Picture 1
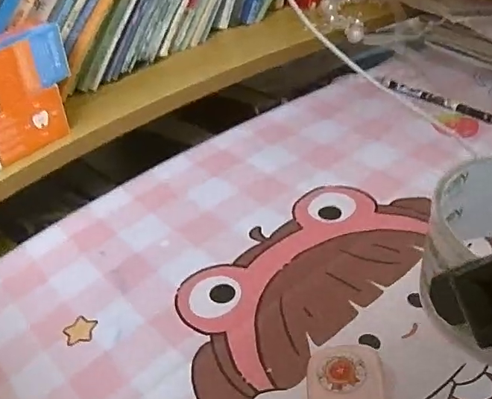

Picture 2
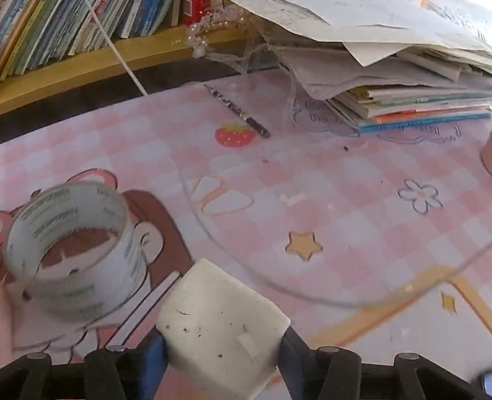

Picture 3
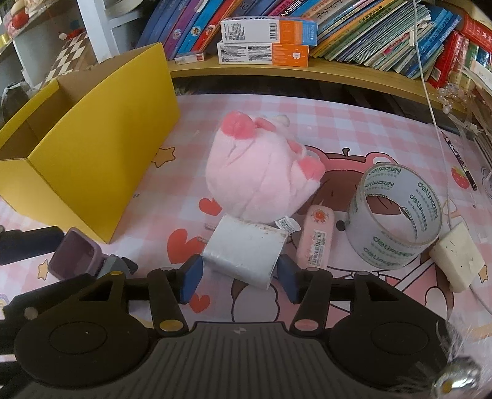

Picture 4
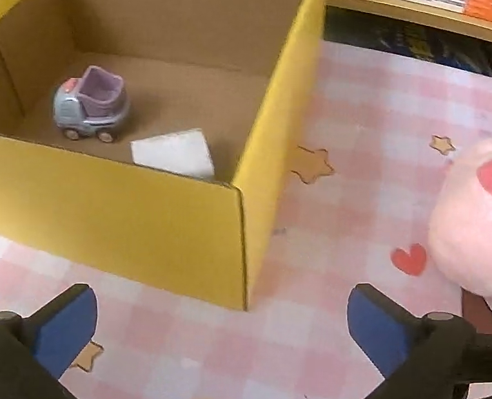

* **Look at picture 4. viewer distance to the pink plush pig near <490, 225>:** 23.2 cm.
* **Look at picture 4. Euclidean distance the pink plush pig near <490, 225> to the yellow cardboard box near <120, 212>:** 19.0 cm.
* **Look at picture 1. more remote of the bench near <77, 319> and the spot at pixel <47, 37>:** The spot at pixel <47, 37>.
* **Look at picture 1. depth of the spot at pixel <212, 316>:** 28.1 cm.
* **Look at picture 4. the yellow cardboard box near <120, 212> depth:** 22.6 cm.
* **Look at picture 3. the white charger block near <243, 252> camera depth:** 13.9 cm.
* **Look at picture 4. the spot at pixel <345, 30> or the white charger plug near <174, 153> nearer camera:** The white charger plug near <174, 153>.
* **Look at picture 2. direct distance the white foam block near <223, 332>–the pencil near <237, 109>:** 27.8 cm.
